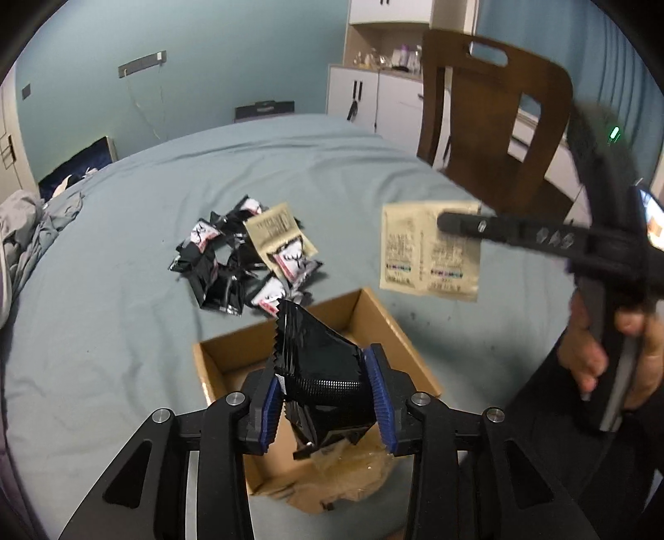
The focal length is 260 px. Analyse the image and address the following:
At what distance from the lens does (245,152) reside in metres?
0.61

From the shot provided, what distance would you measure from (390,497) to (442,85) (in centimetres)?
86.8

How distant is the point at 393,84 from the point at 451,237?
1.48 metres

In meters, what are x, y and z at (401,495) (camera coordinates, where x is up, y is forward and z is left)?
(-0.207, 0.180, -0.070)

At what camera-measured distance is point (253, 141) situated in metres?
0.66

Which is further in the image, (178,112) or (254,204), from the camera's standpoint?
(178,112)

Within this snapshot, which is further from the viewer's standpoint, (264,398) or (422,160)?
(422,160)

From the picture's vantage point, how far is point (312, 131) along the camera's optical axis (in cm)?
74.9

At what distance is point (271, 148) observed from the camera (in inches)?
24.76

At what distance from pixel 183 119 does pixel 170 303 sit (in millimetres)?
1671

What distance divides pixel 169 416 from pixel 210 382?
0.12 m

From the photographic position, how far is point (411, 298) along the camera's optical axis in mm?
338

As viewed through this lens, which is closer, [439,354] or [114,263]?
[439,354]

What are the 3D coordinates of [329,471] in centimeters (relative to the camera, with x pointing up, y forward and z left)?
(-13.1, 14.4, 0.0)

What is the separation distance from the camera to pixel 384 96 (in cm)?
121.4

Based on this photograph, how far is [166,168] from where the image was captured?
0.56 meters

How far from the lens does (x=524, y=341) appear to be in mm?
298
